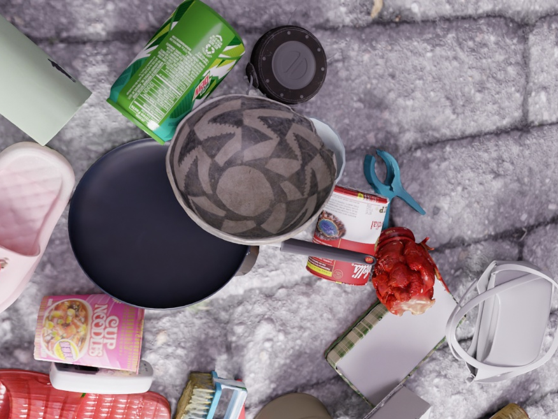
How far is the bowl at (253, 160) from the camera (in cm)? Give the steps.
Endpoints: (166, 171), (340, 172)
Actual size ≈ 19.3 cm
Size in pixels = √((340 − 166)² + (172 − 171)²) = 174 px
Focal length ≈ 580 px
Depth = focal length × actual size ÷ size in pixels = 580 × 19.3 ÷ 174 = 64.3 cm
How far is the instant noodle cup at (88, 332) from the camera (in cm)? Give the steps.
Endpoints: (35, 334), (142, 334)
Actual size ≈ 12.2 cm
Size in pixels = 142 − 35 = 107 px
Depth = focal length × actual size ÷ size in pixels = 580 × 12.2 ÷ 107 = 66.1 cm
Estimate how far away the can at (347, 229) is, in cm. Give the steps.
Endpoints: (357, 189), (333, 281)
Actual size ≈ 12.5 cm
Size in pixels = √((357 − 333)² + (281 − 189)²) = 95 px
Depth = focal length × actual size ÷ size in pixels = 580 × 12.5 ÷ 95 = 76.3 cm
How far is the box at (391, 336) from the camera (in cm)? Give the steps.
Endpoints: (344, 381), (443, 284)
Actual size ≈ 20.6 cm
Size in pixels = √((443 − 344)² + (381 − 284)²) = 139 px
Depth = focal length × actual size ÷ size in pixels = 580 × 20.6 ÷ 139 = 86.0 cm
